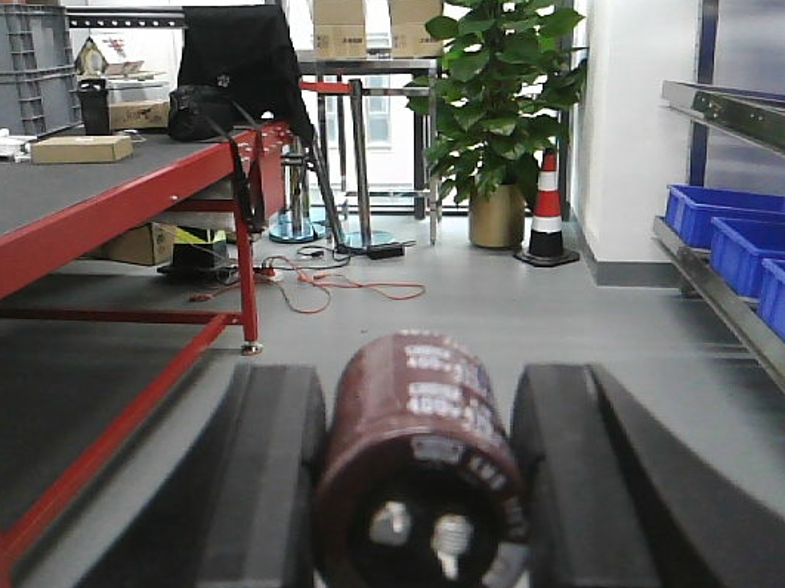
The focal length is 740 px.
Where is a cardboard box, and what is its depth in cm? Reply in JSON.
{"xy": [337, 14], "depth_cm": 323.9}
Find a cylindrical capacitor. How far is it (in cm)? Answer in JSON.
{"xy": [420, 489], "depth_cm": 9.4}
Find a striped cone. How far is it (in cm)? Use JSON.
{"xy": [544, 253], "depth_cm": 318.0}
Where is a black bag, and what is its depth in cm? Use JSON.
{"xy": [203, 113], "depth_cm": 227.6}
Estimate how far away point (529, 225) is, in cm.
356.7
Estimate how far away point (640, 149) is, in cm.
275.9
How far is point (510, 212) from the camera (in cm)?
332.7
